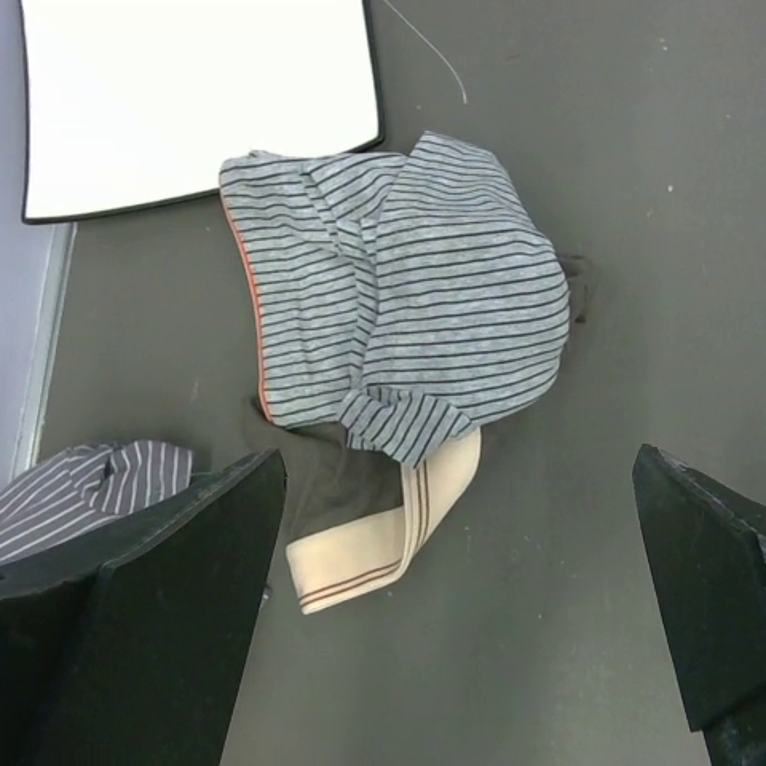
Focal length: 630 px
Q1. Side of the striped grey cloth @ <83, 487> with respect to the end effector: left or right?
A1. Left.

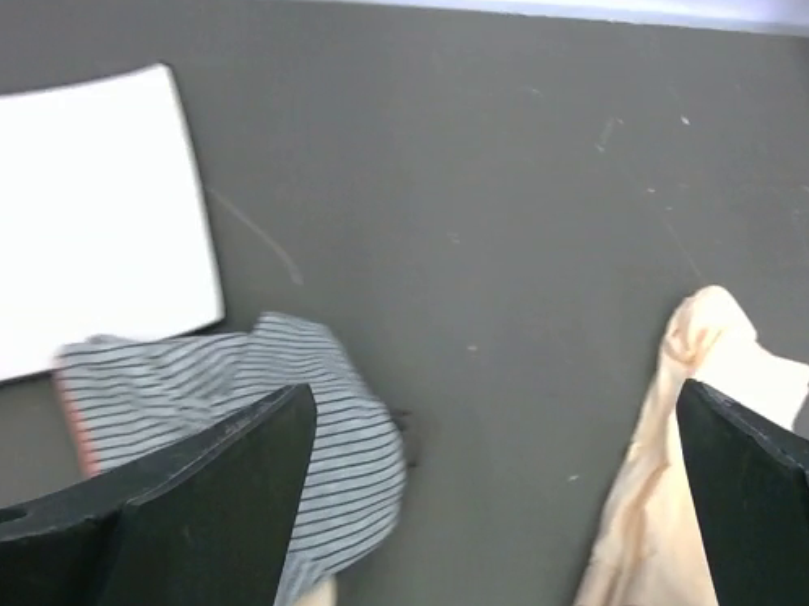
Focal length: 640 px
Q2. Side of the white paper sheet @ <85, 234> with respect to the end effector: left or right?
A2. Left.

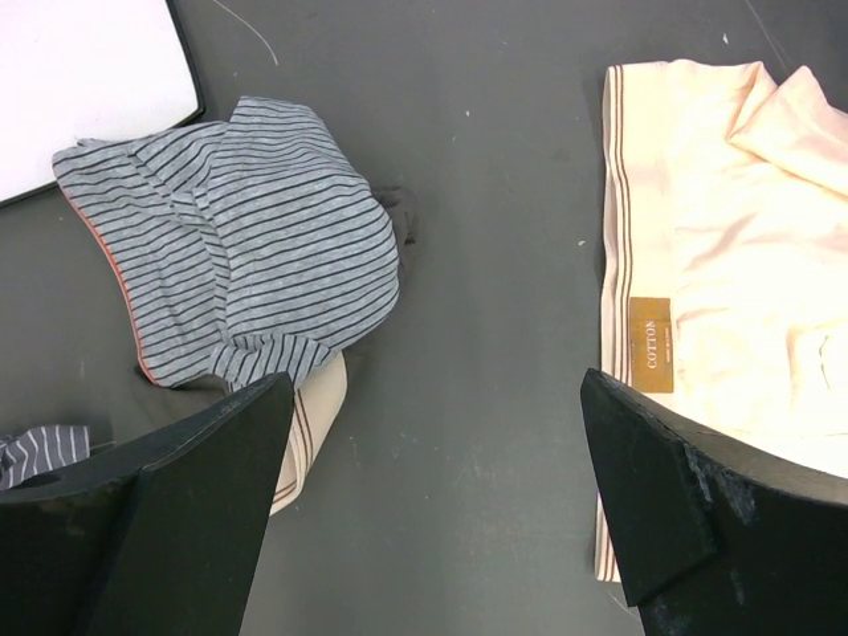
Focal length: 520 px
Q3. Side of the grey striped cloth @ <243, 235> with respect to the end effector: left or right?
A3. Left.

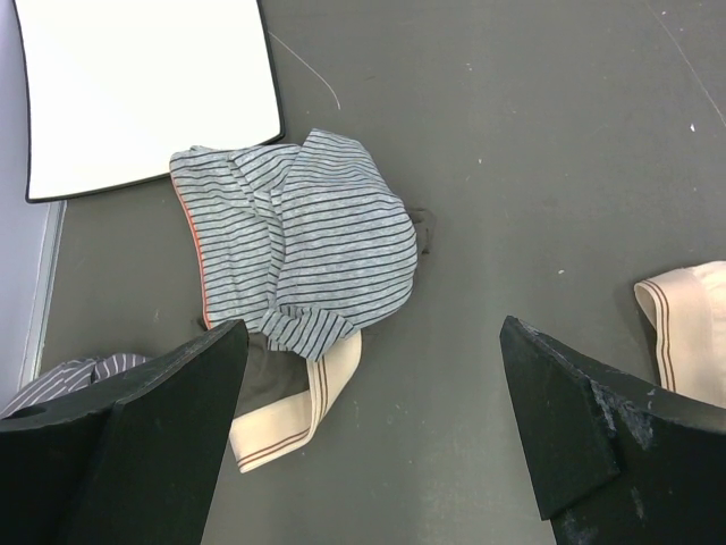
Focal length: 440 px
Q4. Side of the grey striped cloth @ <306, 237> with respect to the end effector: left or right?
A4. Left.

